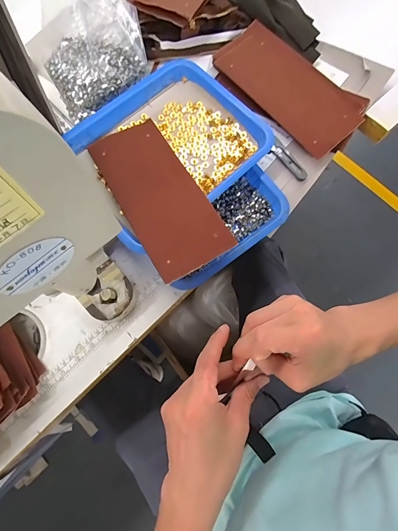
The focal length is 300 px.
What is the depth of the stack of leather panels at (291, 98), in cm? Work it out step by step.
Edges: (239, 36), (349, 136)
True size ≈ 25.7 cm
Apparent size = √((349 - 239)² + (136 - 36)²) = 149 px
Distance = focal length · true size / apparent size = 300 · 25.7 / 149 = 51.7 cm
